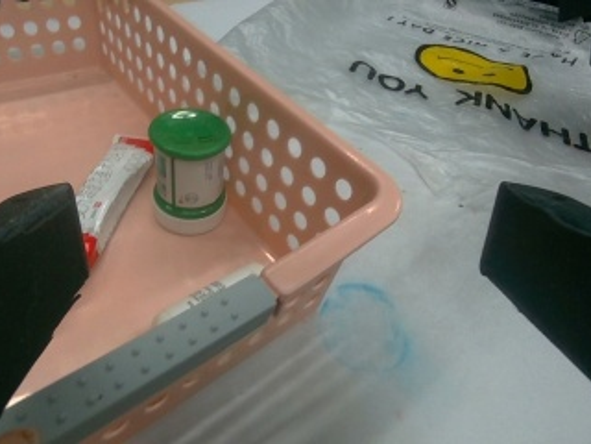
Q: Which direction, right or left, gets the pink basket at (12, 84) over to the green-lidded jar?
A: Right.
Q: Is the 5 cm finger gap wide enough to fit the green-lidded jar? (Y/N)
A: Y.
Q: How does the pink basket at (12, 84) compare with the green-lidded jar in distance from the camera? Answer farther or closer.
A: Farther.
